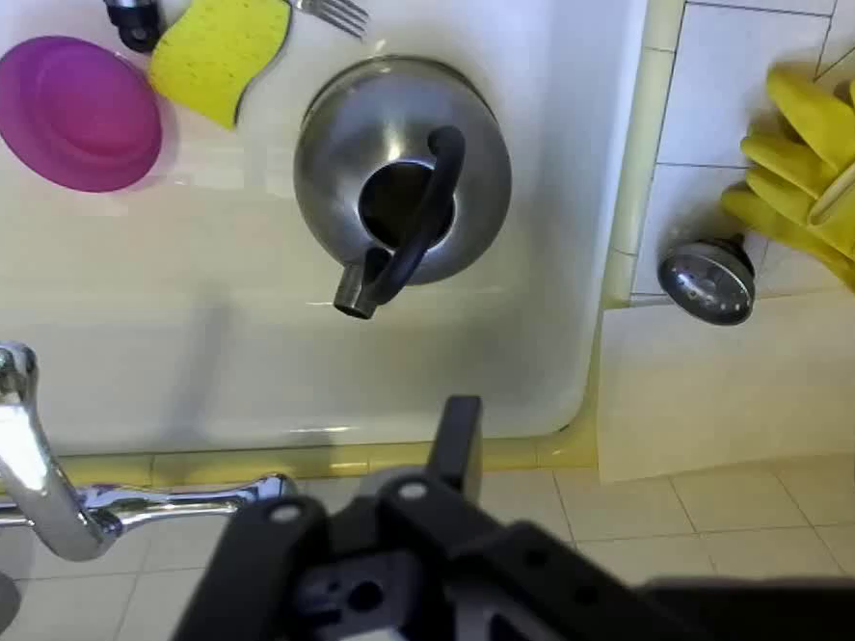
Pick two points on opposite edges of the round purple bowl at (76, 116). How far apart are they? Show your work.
True size ~ 12.1 cm
Opposite edges: (44, 177), (107, 50)
Apparent size = sqrt((107 - 44)**2 + (177 - 50)**2) = 142 px
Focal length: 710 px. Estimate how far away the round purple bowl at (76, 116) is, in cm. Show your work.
Depth = focal length * true size / apparent size = 710 * 12.1 / 142 = 60.5 cm
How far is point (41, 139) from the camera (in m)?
0.595
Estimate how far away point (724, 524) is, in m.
0.631
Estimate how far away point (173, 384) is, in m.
0.644
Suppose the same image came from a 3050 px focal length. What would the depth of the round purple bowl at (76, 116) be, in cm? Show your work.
Depth = focal length * true size / apparent size = 3050 * 12.1 / 142 = 259.9 cm
